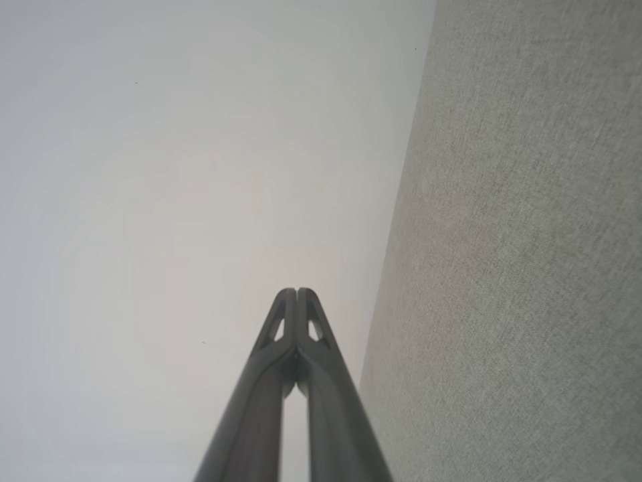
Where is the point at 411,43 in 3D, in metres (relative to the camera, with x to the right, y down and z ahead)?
(0.132, -0.290, 0.515)

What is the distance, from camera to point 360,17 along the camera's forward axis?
1.614 feet

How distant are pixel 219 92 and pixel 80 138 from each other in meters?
0.212

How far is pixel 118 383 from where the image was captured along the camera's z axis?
0.608 metres

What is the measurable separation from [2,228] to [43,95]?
22.1 centimetres

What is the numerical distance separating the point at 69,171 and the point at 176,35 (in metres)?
0.250

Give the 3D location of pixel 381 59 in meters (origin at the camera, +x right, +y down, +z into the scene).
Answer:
(0.089, -0.269, 0.518)

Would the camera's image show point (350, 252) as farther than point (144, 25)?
Yes

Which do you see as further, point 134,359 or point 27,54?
point 134,359

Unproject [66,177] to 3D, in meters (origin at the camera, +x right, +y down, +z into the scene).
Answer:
(-0.383, -0.096, 0.468)

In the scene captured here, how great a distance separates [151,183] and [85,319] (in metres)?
0.286

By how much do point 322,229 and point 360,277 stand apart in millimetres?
124

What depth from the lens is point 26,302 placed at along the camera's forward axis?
0.516 m

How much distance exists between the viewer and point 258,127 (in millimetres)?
516

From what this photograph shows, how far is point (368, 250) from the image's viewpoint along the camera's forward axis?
62.4 centimetres

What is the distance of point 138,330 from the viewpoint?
1.897 feet

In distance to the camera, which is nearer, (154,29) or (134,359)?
(154,29)

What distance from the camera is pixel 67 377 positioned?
22.82 inches

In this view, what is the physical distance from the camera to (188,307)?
58.5 cm

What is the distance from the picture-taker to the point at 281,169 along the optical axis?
21.37 inches

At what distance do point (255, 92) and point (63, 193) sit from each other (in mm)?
332
